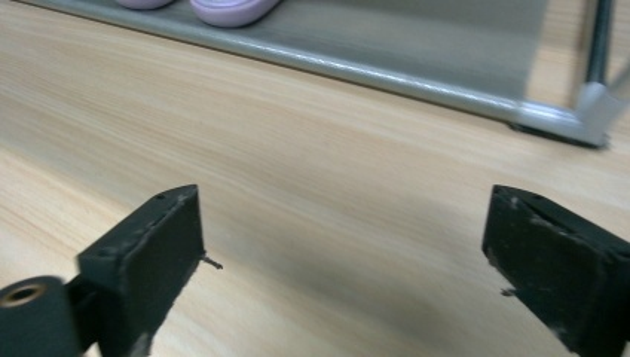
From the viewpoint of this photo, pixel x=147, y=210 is 7.5 centimeters away.
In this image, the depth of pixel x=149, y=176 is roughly 16.4 centimeters.
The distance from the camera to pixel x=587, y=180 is 13.6 centimeters.
